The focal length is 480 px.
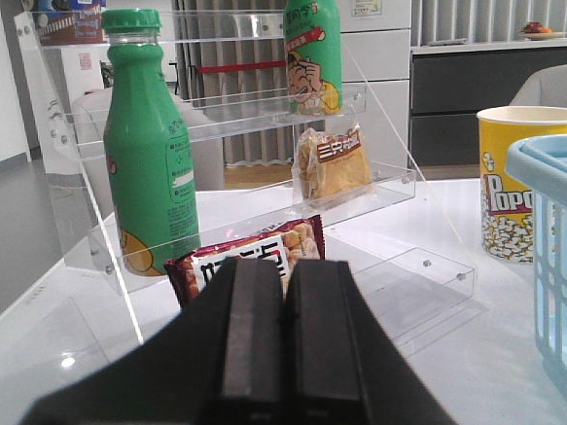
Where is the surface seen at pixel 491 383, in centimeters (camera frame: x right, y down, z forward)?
(17.0, 13.9, 40.1)

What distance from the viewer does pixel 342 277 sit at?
4.18 inches

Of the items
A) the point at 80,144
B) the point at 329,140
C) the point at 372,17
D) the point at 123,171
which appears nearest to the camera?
the point at 123,171

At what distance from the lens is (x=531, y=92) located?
1.567m

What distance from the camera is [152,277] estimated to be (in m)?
0.389

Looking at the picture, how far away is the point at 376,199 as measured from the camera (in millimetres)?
521

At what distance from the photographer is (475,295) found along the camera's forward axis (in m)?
0.531

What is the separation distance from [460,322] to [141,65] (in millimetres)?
380

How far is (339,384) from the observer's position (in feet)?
0.241

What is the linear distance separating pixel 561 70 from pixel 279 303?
1786 mm

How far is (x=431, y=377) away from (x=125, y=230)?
0.281 meters

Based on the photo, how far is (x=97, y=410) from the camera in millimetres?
62

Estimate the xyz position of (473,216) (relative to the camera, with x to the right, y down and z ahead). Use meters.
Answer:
(0.296, 0.006, 0.747)

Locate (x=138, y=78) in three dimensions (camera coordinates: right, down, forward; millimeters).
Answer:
(-107, -99, 350)

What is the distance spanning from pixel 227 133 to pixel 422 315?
273mm

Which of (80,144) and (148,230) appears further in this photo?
(80,144)

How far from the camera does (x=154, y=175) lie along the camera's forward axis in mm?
364

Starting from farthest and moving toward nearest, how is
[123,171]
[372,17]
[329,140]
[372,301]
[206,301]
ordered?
[372,17], [372,301], [329,140], [123,171], [206,301]

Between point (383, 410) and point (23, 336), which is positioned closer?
point (383, 410)

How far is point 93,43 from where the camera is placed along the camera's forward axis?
1.504 ft

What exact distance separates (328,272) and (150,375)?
1.89 inches

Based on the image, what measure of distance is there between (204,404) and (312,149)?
1.386 ft

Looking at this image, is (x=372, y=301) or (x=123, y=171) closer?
(x=123, y=171)
